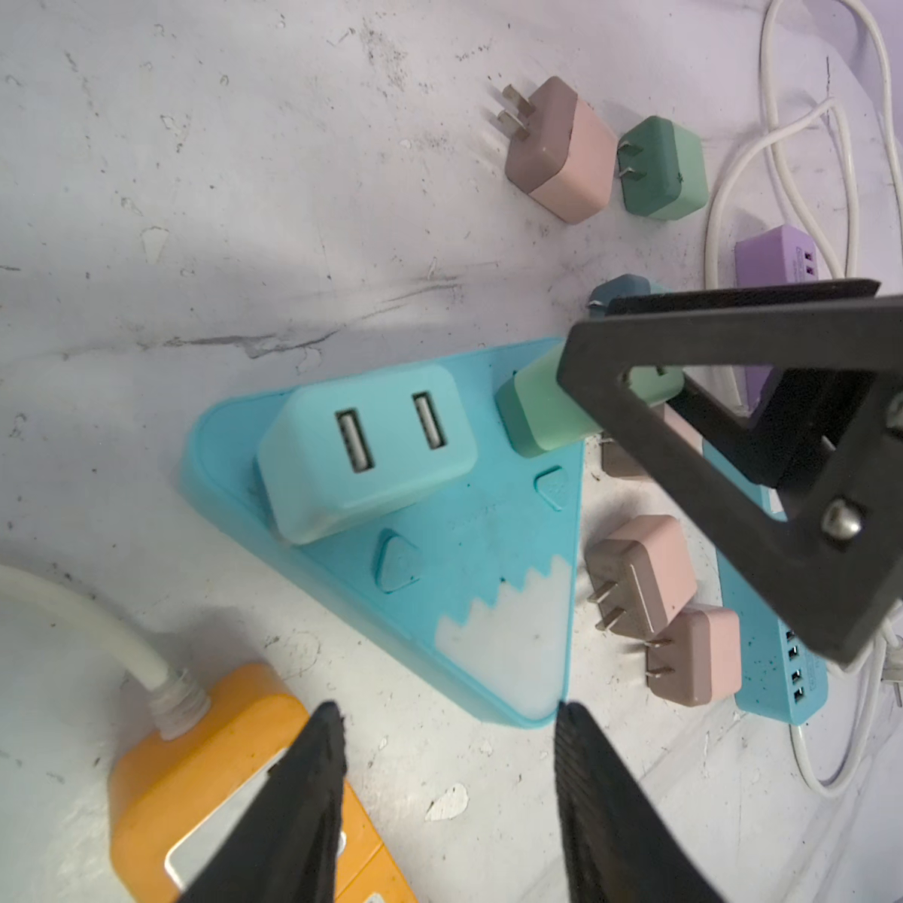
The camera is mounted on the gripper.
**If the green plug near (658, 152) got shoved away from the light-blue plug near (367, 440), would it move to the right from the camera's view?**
yes

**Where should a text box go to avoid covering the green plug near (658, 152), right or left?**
left

